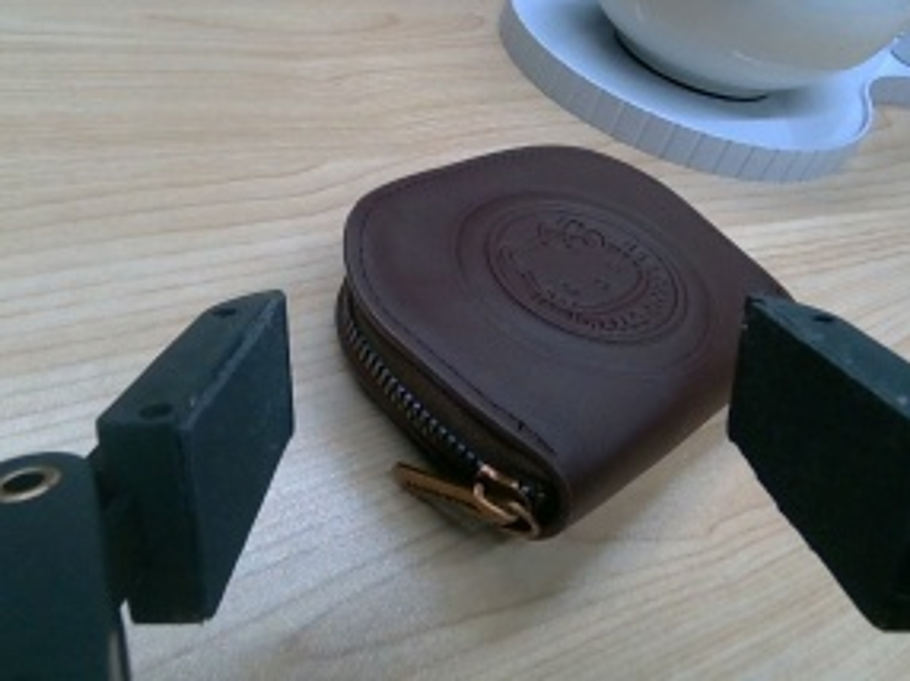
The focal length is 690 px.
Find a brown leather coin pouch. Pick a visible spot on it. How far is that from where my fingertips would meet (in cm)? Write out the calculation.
Where the fingertips would meet: pixel (504, 345), depth ≈ 11.4 cm
Brown leather coin pouch: pixel (536, 313), depth ≈ 14.6 cm
Forward = object depth - fingertip depth = 14.6 - 11.4 = 3.2 cm
Right of the fingertips ≈ 0.9 cm
Down from the fingertips ≈ -0.5 cm
Distance = √(forward² + right² + down²) = √(3.2² + 0.9² + (-0.5)²) = 3.4 cm
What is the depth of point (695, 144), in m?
0.256
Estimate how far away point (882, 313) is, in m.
0.225
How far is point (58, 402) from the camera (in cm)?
14.2
